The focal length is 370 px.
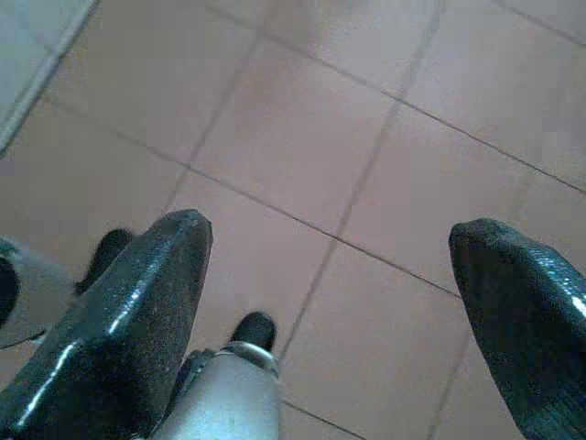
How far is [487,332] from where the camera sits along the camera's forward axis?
8.3cm

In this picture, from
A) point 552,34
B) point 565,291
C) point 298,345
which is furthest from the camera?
point 552,34

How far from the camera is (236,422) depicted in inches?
6.68

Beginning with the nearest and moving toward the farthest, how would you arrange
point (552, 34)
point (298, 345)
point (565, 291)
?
1. point (565, 291)
2. point (298, 345)
3. point (552, 34)

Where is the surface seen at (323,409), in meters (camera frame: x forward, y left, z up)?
(0.631, -0.053, -0.333)

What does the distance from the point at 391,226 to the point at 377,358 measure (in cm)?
23.8

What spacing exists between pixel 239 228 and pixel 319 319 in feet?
0.698

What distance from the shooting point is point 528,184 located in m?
0.741

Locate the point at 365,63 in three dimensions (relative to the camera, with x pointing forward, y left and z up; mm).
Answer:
(729, -144, 295)

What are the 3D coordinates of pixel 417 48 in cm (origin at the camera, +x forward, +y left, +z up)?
(75.1, -25.4, 33.6)

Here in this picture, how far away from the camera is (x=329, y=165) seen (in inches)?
27.31

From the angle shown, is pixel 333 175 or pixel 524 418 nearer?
pixel 524 418

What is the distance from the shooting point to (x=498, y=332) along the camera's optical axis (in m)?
0.078

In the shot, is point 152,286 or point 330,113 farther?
point 330,113

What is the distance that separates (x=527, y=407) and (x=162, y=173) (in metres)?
0.655

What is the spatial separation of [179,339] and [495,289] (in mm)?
68

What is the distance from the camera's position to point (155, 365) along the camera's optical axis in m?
0.067

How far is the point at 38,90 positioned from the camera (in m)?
0.648

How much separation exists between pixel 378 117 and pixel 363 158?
88 millimetres

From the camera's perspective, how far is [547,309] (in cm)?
6.2

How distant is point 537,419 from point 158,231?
80 millimetres

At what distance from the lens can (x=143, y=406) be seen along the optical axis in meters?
0.065
